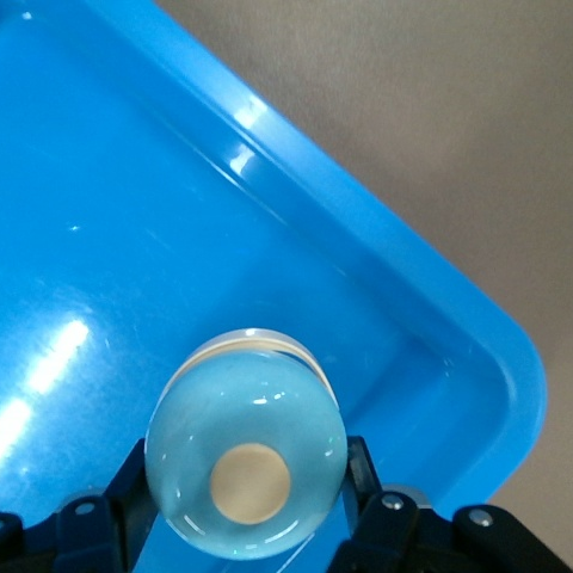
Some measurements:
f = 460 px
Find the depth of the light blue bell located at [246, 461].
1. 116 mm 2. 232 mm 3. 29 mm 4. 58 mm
1
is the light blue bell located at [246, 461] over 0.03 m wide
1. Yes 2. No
1
